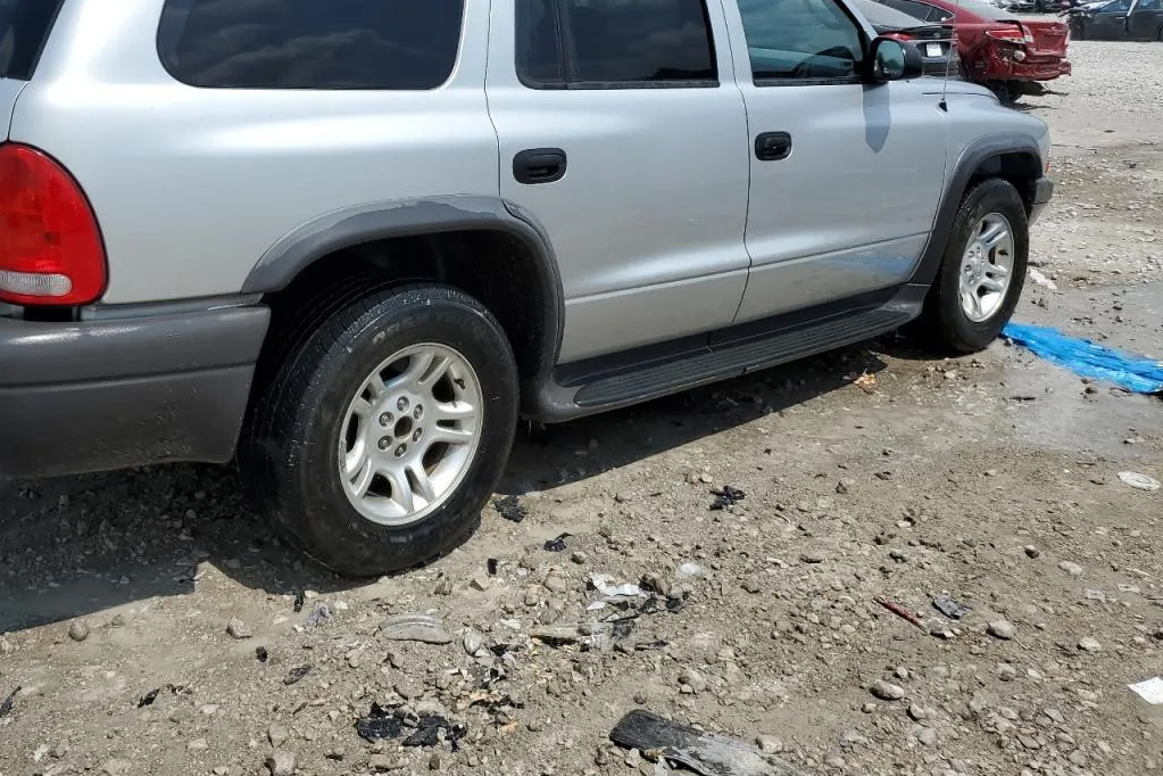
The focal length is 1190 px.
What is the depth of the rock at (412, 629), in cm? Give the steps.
Endpoints: (379, 629), (452, 635)
Real size ≈ 19.4 cm
Apparent size = √((452 - 379)² + (635 - 629)²) = 73 px
Depth = focal length · real size / apparent size = 1190 · 19.4 / 73 = 316.2 cm
